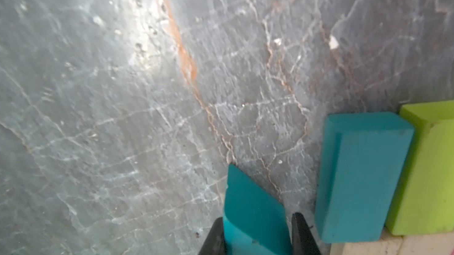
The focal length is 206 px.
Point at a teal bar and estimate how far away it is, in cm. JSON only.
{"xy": [361, 177], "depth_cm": 8.5}
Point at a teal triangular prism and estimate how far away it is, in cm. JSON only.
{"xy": [252, 235], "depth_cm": 8.1}
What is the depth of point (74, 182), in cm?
10.2
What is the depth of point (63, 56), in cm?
7.7
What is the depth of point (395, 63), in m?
0.082
